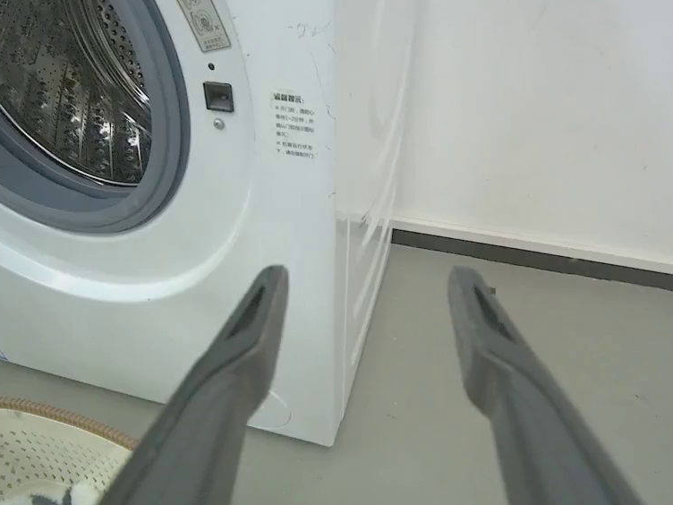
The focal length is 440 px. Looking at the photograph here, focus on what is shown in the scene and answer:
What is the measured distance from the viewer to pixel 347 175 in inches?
15.26

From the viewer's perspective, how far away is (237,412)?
81 millimetres

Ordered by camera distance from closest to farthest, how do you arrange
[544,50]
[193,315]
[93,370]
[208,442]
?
[208,442]
[193,315]
[93,370]
[544,50]

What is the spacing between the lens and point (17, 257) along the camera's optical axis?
54.6cm

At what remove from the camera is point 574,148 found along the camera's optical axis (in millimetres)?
771

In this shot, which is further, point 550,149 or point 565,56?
point 550,149

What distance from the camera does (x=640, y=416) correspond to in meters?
0.656

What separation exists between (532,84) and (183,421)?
81.3 centimetres

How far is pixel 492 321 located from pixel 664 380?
829 millimetres

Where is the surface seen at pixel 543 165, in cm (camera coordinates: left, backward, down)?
(-38.6, -80.5, -16.4)

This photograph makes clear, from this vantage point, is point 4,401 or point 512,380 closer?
point 512,380

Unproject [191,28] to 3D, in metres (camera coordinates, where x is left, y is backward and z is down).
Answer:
(0.106, -0.325, -0.164)

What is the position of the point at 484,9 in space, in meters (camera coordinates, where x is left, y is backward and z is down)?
(-0.236, -0.690, -0.389)

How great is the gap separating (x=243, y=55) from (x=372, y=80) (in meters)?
0.166

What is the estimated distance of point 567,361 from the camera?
744 millimetres

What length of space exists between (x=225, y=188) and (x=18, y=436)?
1.367 ft

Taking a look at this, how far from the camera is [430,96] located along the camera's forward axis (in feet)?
2.589

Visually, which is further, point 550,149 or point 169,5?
point 550,149

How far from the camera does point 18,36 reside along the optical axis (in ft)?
1.820

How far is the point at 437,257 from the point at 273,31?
75.0cm

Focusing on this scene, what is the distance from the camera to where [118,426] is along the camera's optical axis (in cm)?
65.0

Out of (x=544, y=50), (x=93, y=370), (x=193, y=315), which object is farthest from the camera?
(x=544, y=50)

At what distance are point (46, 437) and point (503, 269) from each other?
0.833 m
